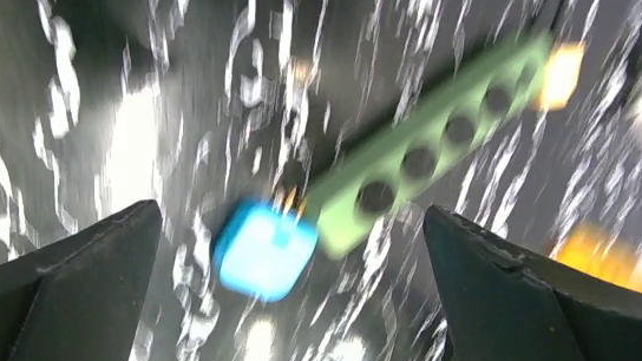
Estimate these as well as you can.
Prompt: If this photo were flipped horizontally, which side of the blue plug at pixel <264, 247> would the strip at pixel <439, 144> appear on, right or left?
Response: Left.

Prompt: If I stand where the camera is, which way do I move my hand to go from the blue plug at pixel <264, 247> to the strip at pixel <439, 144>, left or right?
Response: Right.

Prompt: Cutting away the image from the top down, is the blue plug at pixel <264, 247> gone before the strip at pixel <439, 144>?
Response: No.

